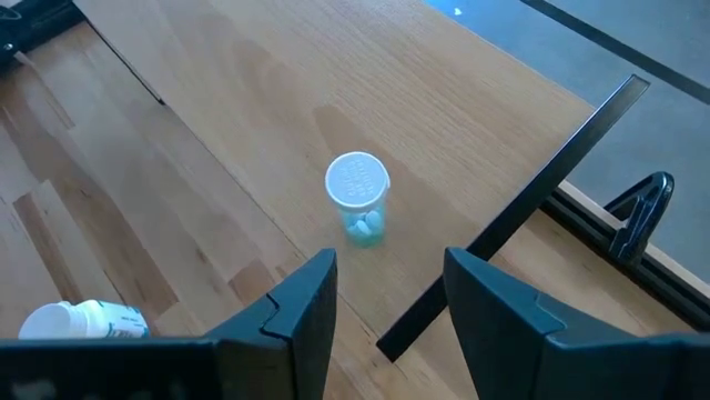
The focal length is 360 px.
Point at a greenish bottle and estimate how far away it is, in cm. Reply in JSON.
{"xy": [357, 200], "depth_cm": 15.0}
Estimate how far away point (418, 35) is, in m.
0.265
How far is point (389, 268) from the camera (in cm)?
19.7
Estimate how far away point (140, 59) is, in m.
0.274
